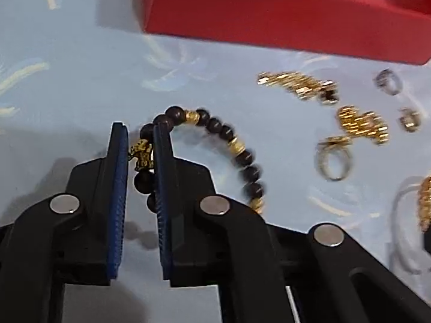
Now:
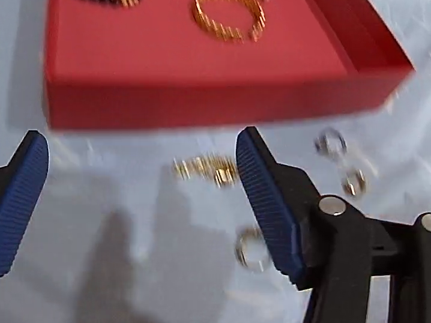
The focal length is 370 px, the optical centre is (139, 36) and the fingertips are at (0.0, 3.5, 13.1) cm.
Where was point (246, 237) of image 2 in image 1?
[328, 147]
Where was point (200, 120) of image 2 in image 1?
[280, 39]
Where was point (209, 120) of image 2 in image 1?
[287, 41]
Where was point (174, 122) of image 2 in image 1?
[256, 38]
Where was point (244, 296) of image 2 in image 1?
[327, 205]
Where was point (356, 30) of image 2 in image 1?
out of view
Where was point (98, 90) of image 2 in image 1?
out of view
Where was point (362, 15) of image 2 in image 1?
out of view
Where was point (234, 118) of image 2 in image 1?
[308, 43]
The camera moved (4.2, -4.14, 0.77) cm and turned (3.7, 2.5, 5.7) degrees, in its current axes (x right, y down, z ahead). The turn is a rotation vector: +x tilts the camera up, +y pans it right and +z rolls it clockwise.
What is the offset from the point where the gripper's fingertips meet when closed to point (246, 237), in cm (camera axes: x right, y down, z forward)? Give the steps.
In image 1: (328, 147)
Lens distortion: too large to triangulate
Depth ≈ 16.4 cm
Right of the camera ≈ 5.5 cm
Down from the camera ≈ 10.3 cm
From the fingertips = (right, down, depth) - fingertips = (5.5, 10.3, 16.4) - (0.0, 3.5, 13.1) = (5.5, 6.8, 3.3) cm
Between the fingers? no
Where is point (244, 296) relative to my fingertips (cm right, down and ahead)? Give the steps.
In image 1: (327, 205)
Lens distortion: too large to triangulate
Depth ≈ 14.1 cm
Right of the camera ≈ 5.1 cm
Down from the camera ≈ 12.5 cm
From the fingertips = (right, down, depth) - fingertips = (5.1, 12.5, 14.1) - (0.0, 3.5, 13.1) = (5.1, 9.0, 1.0) cm
Between the fingers? no
